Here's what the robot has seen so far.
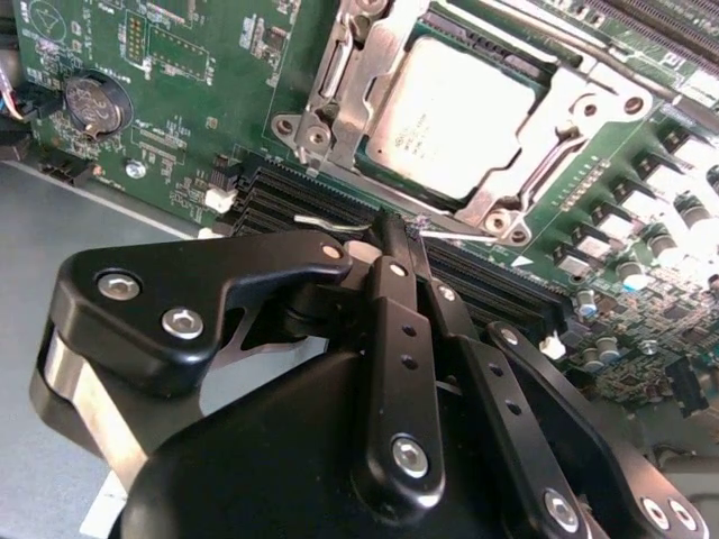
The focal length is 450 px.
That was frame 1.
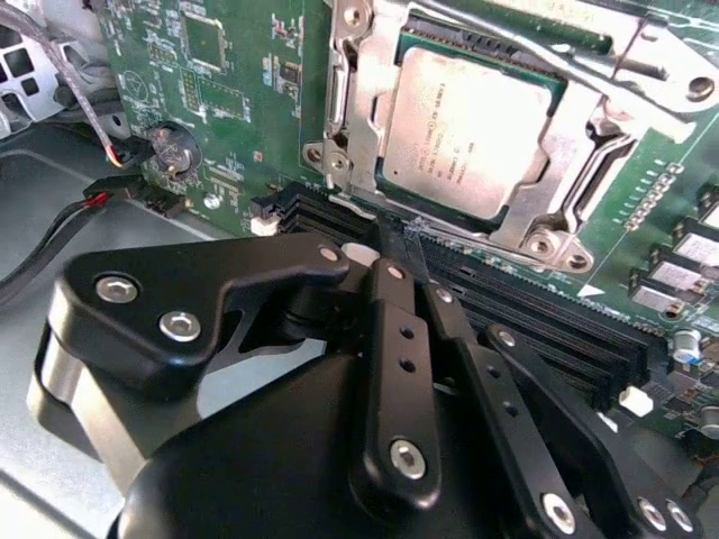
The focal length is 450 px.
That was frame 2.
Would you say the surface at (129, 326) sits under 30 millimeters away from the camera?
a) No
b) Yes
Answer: a)
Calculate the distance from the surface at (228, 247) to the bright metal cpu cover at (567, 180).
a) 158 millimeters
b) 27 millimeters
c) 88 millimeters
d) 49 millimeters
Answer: c)
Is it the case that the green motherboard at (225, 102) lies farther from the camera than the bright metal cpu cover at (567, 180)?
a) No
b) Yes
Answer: b)
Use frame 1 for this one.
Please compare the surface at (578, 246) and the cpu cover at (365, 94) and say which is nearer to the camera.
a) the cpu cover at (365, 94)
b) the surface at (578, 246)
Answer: a)
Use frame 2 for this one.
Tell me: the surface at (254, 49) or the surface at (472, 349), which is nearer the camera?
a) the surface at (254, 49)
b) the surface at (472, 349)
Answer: b)
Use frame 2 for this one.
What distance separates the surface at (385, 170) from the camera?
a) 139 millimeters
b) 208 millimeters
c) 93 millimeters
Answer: a)
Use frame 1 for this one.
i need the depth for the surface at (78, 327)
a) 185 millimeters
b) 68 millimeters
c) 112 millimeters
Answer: b)
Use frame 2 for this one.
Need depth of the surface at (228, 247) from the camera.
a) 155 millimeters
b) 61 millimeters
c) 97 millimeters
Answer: c)
